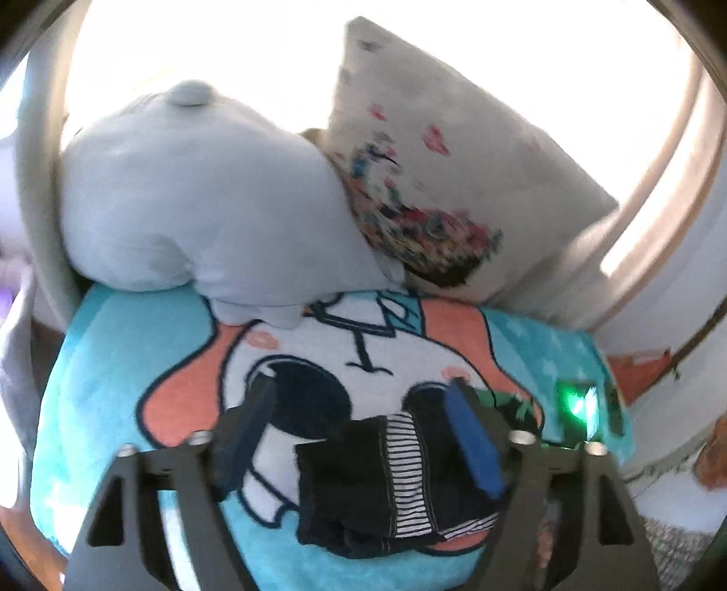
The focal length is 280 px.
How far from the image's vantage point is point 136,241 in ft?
0.624

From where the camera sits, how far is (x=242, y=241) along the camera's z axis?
9.04 inches

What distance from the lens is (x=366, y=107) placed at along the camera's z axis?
19.9 centimetres

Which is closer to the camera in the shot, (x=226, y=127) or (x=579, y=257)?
(x=226, y=127)

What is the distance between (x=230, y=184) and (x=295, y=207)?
6.4cm

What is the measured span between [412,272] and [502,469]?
336mm

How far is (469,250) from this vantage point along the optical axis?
30.3 cm

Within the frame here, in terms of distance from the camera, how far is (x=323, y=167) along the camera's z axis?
0.248m

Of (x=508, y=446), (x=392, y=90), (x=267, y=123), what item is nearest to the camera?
(x=508, y=446)

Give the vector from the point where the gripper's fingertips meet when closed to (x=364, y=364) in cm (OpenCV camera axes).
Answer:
(0.3, 3.3, 18.6)

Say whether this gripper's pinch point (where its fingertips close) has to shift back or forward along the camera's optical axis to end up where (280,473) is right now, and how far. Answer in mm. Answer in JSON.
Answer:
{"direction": "forward", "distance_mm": 73}

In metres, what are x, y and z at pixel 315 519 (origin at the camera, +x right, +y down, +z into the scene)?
(-0.035, 0.165, 0.166)

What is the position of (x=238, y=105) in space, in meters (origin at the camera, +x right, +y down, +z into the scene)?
(-0.119, -0.193, 0.200)

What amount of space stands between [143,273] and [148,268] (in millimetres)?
11

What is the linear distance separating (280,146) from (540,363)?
54.2cm

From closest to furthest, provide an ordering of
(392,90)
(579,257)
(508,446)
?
1. (508,446)
2. (392,90)
3. (579,257)

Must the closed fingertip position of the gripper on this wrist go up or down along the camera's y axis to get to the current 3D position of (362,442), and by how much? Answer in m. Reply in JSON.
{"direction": "down", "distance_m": 0.087}

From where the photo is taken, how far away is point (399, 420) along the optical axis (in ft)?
0.844

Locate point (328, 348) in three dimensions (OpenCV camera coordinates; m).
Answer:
(-0.037, 0.049, 0.314)

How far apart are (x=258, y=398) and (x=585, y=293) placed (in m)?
0.744

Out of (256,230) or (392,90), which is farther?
(256,230)

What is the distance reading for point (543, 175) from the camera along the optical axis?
8.52 inches

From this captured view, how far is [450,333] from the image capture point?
0.398m

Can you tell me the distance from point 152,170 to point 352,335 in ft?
0.925

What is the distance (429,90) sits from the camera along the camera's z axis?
6.89 inches

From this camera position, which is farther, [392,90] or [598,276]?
[598,276]

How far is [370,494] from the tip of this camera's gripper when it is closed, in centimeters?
14.0
